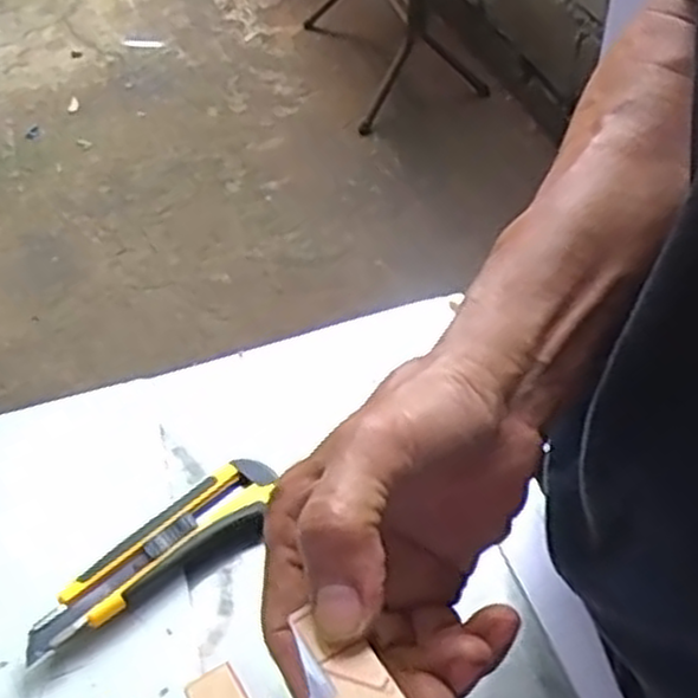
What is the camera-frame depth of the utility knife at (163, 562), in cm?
49.2
